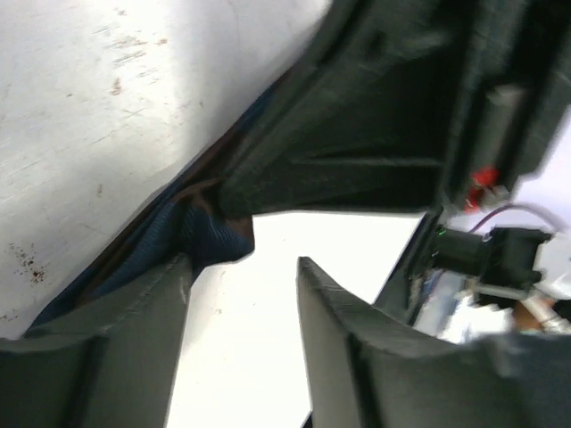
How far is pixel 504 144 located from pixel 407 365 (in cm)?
9.8

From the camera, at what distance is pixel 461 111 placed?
115mm

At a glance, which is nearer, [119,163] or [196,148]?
[119,163]

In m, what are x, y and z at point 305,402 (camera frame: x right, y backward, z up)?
(0.016, -0.306, -0.150)

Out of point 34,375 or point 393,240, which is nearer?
point 34,375

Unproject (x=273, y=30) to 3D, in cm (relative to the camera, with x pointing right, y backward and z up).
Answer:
(-0.6, -18.2, 8.6)

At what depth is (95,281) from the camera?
0.414 ft

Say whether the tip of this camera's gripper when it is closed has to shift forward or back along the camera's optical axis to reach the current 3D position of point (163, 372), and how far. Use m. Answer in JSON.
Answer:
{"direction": "back", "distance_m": 0.041}

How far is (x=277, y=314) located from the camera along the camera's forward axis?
0.24m

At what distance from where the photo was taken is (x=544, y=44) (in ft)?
0.35

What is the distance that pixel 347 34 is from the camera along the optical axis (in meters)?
0.12

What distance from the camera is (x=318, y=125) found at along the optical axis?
0.13 meters

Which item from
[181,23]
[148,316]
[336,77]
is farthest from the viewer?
[181,23]

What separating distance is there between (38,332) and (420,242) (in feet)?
1.63

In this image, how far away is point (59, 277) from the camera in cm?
11.6

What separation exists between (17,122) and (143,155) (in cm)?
4.2

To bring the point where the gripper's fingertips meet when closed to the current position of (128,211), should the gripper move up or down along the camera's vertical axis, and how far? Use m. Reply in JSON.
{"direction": "up", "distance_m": 0.020}

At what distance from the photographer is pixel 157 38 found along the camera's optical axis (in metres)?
0.13

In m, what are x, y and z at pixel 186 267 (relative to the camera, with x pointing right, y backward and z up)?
(-0.036, -0.140, -0.020)

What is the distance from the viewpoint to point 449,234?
0.54 meters

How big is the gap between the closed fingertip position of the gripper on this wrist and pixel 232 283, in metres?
0.05

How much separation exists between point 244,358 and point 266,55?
161mm

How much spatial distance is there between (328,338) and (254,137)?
0.266 feet

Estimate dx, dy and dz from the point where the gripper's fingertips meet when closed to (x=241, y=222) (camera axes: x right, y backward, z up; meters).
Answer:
(-0.001, -0.009, 0.015)

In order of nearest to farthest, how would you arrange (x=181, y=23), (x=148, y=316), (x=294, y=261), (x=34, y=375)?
(x=34, y=375)
(x=148, y=316)
(x=181, y=23)
(x=294, y=261)

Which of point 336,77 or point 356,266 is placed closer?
point 336,77

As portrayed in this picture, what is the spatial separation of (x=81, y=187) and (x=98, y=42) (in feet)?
0.15
